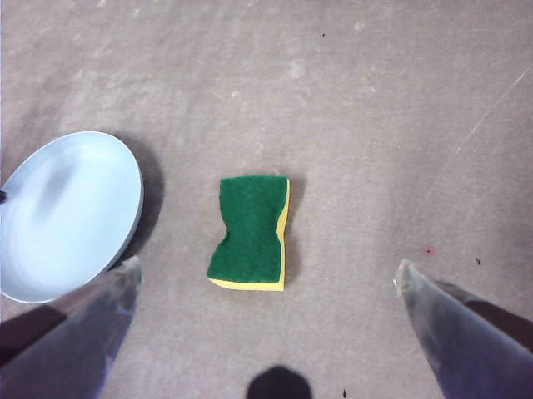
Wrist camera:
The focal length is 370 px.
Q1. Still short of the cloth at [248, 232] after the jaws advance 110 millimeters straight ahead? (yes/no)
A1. Yes

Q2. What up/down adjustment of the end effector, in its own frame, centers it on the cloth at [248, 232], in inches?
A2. 3.0 inches down

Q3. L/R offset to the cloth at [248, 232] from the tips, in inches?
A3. 0.8 inches left

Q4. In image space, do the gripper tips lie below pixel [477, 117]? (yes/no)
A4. Yes

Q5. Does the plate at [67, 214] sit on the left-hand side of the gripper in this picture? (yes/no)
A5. Yes

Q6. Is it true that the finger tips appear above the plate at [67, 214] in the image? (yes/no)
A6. No

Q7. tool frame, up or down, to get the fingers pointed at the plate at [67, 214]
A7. Down

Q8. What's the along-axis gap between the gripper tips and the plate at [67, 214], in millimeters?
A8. About 286 millimeters

